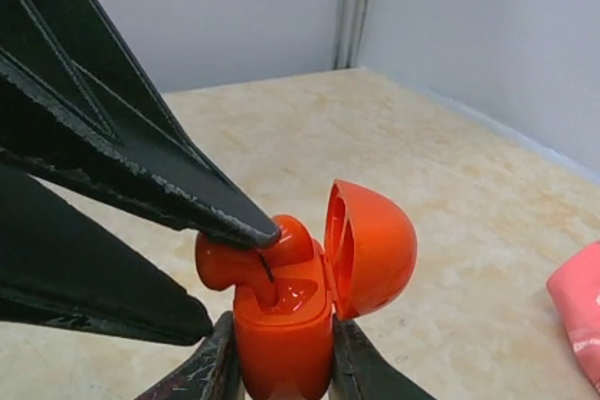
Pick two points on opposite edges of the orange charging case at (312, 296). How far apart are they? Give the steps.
Real size ~ 3.9 cm
Edges: (235, 327), (414, 256)
Size in the image = sqrt((414 - 235)**2 + (327 - 256)**2) = 193 px
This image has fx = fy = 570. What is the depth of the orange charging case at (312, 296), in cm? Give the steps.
Depth = focal length * real size / size in the image = 570 * 3.9 / 193 = 11.5 cm
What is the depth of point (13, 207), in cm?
11.5
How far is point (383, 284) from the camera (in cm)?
11.1
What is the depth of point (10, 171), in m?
0.124
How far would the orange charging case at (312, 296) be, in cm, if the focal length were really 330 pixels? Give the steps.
Depth = focal length * real size / size in the image = 330 * 3.9 / 193 = 6.7 cm
